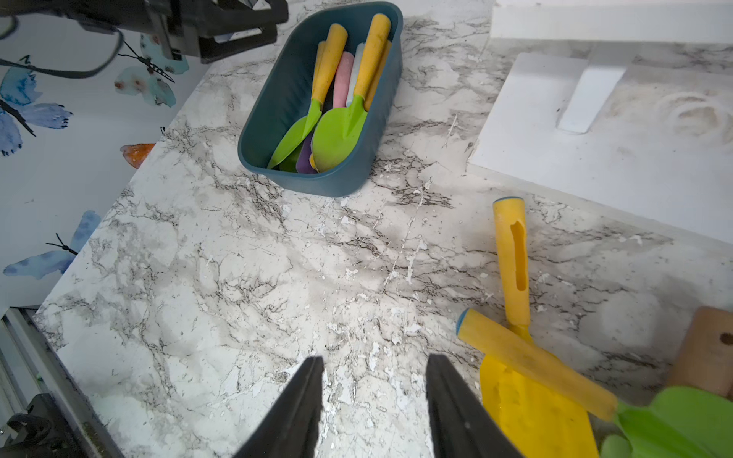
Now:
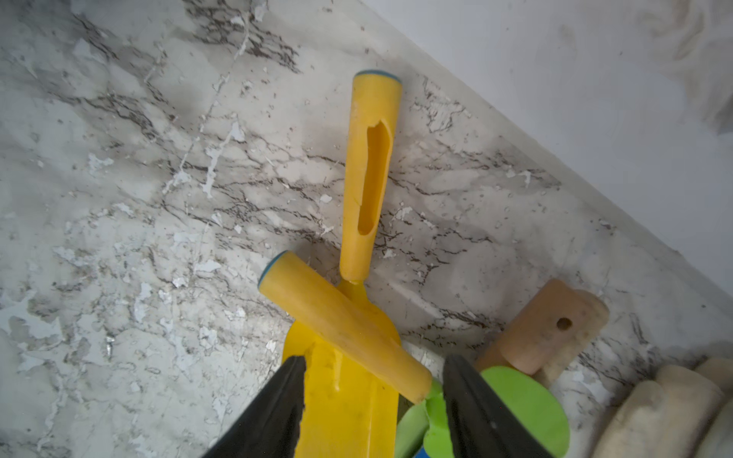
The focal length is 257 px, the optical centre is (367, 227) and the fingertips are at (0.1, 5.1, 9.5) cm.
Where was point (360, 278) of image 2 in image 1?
[526, 323]
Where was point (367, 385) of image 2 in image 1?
[556, 420]
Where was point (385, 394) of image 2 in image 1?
[575, 425]
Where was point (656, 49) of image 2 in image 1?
[701, 142]
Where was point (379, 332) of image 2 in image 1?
[554, 359]
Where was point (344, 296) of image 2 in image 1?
[517, 335]
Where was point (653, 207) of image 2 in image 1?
out of view
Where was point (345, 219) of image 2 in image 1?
[506, 283]
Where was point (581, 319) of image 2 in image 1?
out of view
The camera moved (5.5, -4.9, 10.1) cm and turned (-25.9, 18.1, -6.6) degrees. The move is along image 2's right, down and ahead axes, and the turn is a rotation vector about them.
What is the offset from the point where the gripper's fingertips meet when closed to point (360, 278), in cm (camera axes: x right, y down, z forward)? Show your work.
Match in image 1: (526, 323)
Lens distortion: small
Without the rotation = (526, 323) rotated by (25.9, -18.1, 6.6) degrees = (419, 208)
Disparity in y = 208 - 278 = -70 px
Pixels from centre = 208 - 227 = -19 px
Depth = (focal length * move down - pixels from centre * move ahead) / disparity = (257 * (-4.9) - (-19) * 10.1) / (-70) = (-1259.3 - (-191.9)) / (-70) = -1067.4 / (-70) = 15.2 cm
Right of the camera = (x - centre x) * depth / focal length = (360 - 367) * 15.2 / 257 = -0.4 cm
Down from the camera = (y - centre y) * depth / focal length = (278 - 227) * 15.2 / 257 = 3.0 cm
Offset = (right, down, depth) - fingertips = (-0.4, 3.0, 15.2) - (0.1, 5.1, 9.5) = (-0.5, -2.1, 5.7) cm
Between the fingers? no
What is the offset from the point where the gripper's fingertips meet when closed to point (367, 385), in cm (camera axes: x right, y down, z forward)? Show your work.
Match in image 1: (556, 420)
Lens distortion: small
Without the rotation = (556, 420) rotated by (25.9, -18.1, 6.6) degrees = (420, 274)
Disparity in y = 274 - 385 = -111 px
Pixels from centre = 274 - 227 = 47 px
Depth = (focal length * move down - pixels from centre * move ahead) / disparity = (257 * (-4.9) - 47 * 10.1) / (-111) = (-1259.3 - 474.7) / (-111) = -1734 / (-111) = 15.6 cm
Right of the camera ~ 0.0 cm
Down from the camera ~ 8.9 cm
Offset = (right, down, depth) - fingertips = (0.0, 8.9, 15.6) - (0.1, 5.1, 9.5) = (-0.1, 3.8, 6.1) cm
Between the fingers? no
